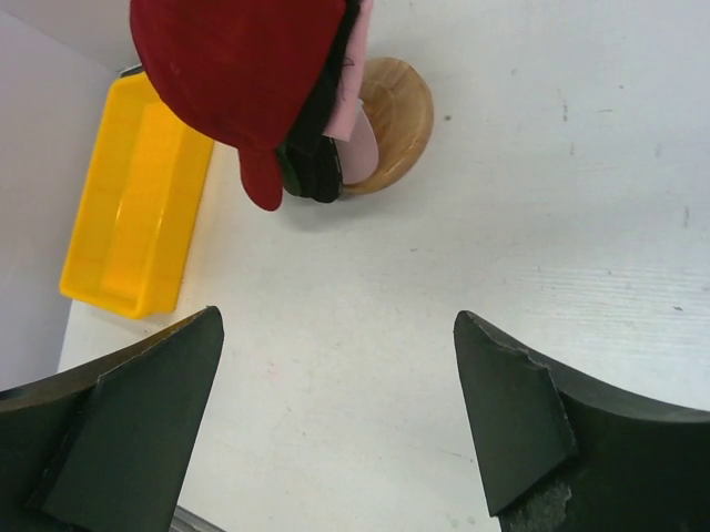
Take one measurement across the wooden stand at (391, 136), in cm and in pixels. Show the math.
Real size: about 13.7 cm
Edges: (383, 187), (404, 63)
Apparent size = sqrt((404 - 383)^2 + (187 - 63)^2) = 126 px
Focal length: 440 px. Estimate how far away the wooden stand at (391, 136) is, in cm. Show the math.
Distance = focal length * real size / apparent size = 440 * 13.7 / 126 = 47.8 cm
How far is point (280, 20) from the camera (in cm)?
27.3
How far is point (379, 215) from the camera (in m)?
0.47
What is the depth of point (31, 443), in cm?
6.3
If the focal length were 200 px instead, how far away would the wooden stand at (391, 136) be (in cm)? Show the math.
Distance = focal length * real size / apparent size = 200 * 13.7 / 126 = 21.7 cm
